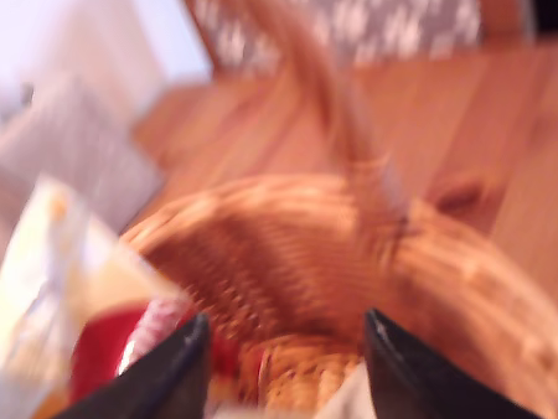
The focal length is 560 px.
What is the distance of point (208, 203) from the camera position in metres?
0.240

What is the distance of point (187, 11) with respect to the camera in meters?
0.573

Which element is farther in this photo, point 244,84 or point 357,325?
point 244,84

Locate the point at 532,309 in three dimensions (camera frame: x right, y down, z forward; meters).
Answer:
(0.061, 0.024, 0.138)

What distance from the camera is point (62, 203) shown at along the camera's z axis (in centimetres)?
21.4

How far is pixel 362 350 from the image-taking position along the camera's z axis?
0.273 metres

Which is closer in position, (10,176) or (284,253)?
(284,253)

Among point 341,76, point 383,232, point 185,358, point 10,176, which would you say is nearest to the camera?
point 185,358

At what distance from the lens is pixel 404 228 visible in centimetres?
16.9

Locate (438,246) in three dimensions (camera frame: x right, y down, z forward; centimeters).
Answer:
(4.6, 1.1, 16.5)

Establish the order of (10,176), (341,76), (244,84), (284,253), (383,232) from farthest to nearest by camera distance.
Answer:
(244,84)
(10,176)
(284,253)
(383,232)
(341,76)

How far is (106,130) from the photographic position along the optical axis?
44.2 centimetres

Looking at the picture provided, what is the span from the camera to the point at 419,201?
0.345 m

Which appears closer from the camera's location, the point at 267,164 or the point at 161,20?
the point at 267,164

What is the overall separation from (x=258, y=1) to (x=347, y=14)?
0.375m

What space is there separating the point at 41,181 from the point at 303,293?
0.245 metres

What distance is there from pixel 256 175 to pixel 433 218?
0.281 meters

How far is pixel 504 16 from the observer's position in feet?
1.340

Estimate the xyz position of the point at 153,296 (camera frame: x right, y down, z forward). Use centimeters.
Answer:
(-5.2, 3.6, 22.9)

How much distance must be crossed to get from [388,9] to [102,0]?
0.298 m

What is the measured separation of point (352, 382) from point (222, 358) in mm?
71

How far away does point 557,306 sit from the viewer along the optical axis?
0.858ft

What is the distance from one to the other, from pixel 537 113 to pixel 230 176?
0.230 meters
